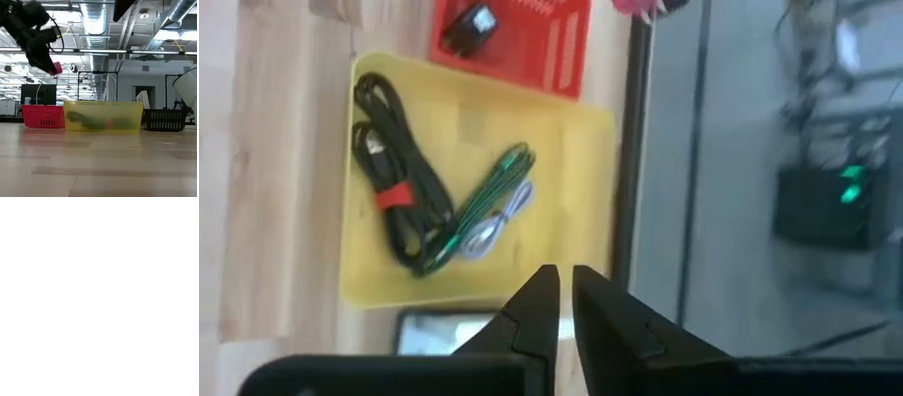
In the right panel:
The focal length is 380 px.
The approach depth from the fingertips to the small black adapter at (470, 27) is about 297 millimetres.
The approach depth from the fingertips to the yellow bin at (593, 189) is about 307 millimetres.
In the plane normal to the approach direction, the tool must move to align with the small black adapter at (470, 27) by 66 millimetres to the left and 94 millimetres up.
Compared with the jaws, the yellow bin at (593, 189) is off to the right.
